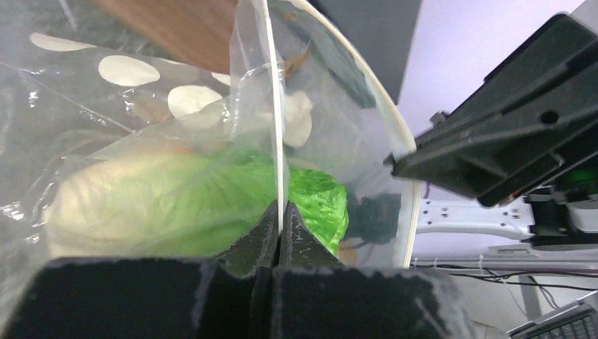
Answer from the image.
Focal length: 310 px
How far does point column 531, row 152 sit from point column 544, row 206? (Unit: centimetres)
37.9 cm

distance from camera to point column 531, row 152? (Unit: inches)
6.8 in

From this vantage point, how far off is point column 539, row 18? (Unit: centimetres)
55.1 cm

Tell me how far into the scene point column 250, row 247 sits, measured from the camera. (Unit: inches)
3.4 in

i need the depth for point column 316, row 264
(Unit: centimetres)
7.5 cm

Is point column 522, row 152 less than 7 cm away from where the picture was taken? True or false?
false

